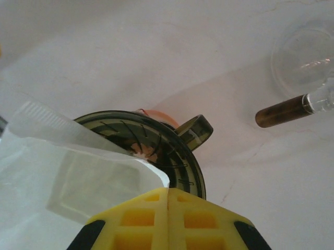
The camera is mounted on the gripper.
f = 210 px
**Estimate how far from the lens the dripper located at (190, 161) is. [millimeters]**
~120 millimeters

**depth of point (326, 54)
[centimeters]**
~26.0 centimeters

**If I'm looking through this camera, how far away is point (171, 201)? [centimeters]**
~7.6 centimeters

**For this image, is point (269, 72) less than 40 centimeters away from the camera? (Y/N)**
Y

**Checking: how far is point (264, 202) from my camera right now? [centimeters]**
~28.2 centimeters

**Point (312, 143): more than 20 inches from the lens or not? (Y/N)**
N

